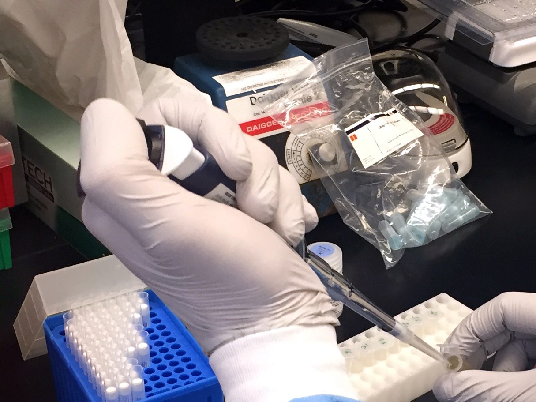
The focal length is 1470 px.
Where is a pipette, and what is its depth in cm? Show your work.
Pixel: (223, 189)
Edges: (142, 128), (459, 368)
Span in the image = √((459 - 142)² + (368 - 128)²) = 398 px
Actual span ≈ 21.2 cm
Distance from the camera = focal length · actual span / span in the image = 1470 · 21.2 / 398 = 78.3 cm
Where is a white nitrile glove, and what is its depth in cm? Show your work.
Pixel: (218, 254)
Edges: (101, 99), (334, 394)
Span in the image = √((334 - 101)² + (394 - 99)²) = 376 px
Actual span ≈ 19.0 cm
Distance from the camera = focal length · actual span / span in the image = 1470 · 19.0 / 376 = 74.3 cm
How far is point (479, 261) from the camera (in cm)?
99.0
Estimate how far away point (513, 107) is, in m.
1.109
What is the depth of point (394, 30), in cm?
119.5
